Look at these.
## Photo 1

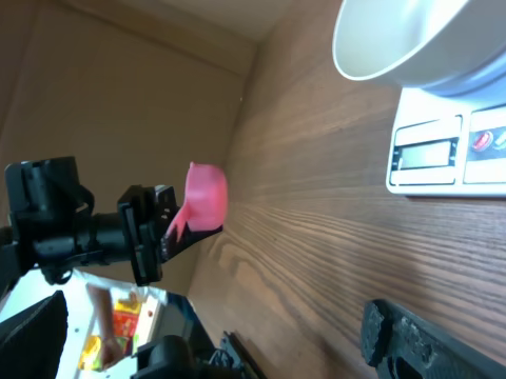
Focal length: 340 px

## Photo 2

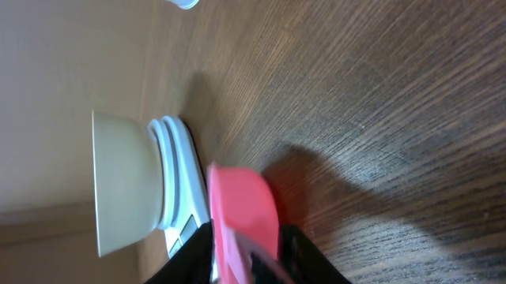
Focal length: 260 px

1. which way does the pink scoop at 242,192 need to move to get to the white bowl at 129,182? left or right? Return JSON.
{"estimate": "left"}
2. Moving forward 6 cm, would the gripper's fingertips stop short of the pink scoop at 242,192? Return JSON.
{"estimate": false}
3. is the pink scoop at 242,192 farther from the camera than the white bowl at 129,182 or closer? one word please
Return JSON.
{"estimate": "closer"}
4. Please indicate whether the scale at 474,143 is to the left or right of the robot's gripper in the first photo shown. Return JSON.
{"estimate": "right"}
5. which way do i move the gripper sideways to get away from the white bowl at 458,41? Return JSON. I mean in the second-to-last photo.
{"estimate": "left"}
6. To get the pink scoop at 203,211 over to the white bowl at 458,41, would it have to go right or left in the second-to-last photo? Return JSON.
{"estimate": "right"}
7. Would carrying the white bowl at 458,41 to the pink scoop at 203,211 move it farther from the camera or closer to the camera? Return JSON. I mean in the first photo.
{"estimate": "farther"}
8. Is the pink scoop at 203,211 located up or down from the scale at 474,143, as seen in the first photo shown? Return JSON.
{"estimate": "down"}
